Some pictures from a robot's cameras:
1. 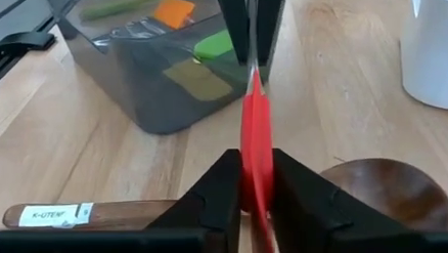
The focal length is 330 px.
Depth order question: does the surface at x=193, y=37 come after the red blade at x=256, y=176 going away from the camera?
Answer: Yes
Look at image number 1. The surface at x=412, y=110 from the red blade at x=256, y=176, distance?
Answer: 0.208 m
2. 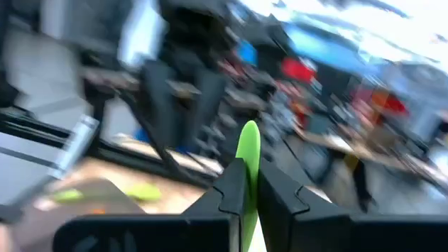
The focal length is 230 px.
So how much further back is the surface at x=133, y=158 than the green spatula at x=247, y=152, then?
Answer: 0.506 m
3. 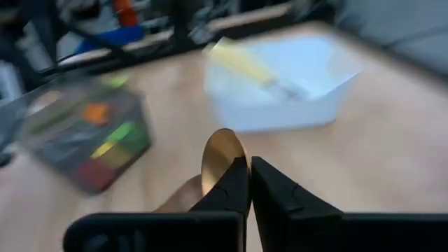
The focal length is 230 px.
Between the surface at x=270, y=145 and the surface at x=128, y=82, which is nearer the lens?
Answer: The surface at x=270, y=145
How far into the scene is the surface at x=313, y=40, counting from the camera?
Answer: 0.370 m
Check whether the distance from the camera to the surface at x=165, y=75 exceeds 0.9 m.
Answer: No
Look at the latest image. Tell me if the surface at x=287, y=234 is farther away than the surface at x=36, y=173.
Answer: No
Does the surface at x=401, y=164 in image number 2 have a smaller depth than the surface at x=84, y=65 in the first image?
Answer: No
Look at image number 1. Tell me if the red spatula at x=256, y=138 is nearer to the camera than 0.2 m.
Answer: Yes
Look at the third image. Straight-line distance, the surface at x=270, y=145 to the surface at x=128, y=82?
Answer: 0.349 m
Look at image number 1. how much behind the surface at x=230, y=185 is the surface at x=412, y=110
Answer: 0.169 m
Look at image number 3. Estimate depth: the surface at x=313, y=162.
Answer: 0.289 m
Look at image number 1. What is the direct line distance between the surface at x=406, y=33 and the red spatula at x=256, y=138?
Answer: 0.262 m
